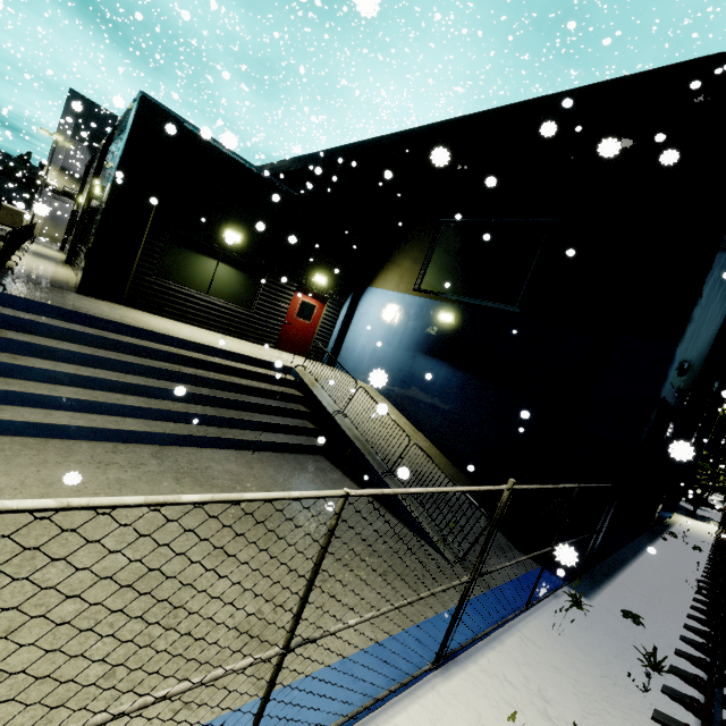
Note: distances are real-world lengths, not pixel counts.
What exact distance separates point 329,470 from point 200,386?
134 inches

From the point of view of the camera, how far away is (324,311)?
549 inches

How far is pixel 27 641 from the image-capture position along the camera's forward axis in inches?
106

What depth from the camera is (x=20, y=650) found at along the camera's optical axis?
8.57 feet

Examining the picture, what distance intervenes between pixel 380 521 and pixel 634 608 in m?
5.38

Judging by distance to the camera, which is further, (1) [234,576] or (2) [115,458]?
(2) [115,458]

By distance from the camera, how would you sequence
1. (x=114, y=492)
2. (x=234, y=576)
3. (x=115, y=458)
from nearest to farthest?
1. (x=234, y=576)
2. (x=114, y=492)
3. (x=115, y=458)

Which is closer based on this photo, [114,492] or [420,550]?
[114,492]

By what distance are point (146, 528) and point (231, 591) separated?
4.33 ft

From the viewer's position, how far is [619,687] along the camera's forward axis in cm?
460

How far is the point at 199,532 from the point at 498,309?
29.6 ft

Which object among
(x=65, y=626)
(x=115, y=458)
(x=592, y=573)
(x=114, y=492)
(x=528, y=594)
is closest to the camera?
(x=65, y=626)

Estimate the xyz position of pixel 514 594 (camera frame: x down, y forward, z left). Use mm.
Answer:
(3745, 5859, -2444)

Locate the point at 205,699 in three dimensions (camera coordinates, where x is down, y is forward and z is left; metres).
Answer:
(2.55, 2.75, 1.19)

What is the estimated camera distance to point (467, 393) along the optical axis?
34.0ft

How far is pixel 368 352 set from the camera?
1359 cm

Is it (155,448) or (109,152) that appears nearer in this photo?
(155,448)

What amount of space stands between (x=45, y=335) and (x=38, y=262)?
316 inches

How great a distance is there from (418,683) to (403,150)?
14783 millimetres

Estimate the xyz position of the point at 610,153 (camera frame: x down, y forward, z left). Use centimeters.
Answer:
(-80, 139, -95)

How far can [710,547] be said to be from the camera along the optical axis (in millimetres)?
15102

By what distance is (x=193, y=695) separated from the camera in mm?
2742

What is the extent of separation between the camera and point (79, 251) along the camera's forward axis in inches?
522
